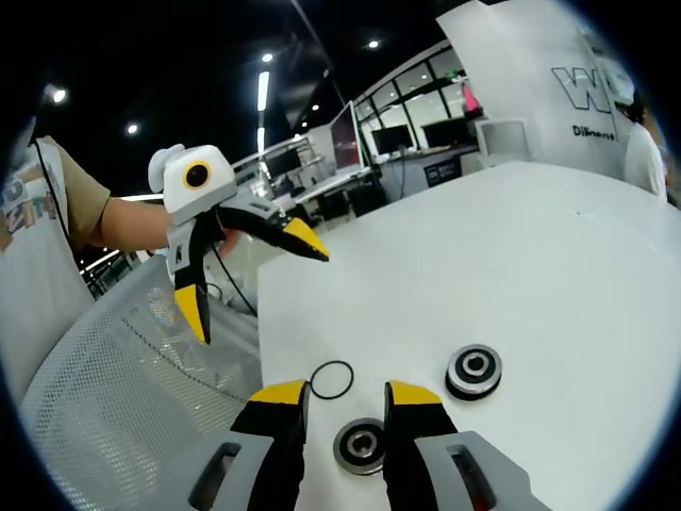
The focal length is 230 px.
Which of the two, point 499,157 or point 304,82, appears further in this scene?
point 499,157

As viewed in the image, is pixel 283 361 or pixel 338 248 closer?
pixel 283 361

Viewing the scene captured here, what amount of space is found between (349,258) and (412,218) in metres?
0.179

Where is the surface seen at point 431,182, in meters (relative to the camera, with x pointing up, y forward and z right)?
(0.787, 1.799, 0.786)

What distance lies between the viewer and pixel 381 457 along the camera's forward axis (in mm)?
99

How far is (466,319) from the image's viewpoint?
0.192 meters

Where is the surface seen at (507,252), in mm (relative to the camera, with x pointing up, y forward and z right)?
(25, 251, 225)

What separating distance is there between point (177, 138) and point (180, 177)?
151.88 inches

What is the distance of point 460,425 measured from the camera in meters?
0.113

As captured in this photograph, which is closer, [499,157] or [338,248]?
[338,248]

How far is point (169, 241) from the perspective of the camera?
17.1 cm

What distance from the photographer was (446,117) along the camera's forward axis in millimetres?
2470

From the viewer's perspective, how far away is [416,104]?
2.748 m

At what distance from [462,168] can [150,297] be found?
90.95 inches

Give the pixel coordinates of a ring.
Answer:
[331, 380]

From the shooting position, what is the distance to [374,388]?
0.554ft

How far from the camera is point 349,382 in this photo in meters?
0.182

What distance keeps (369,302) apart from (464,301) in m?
0.113
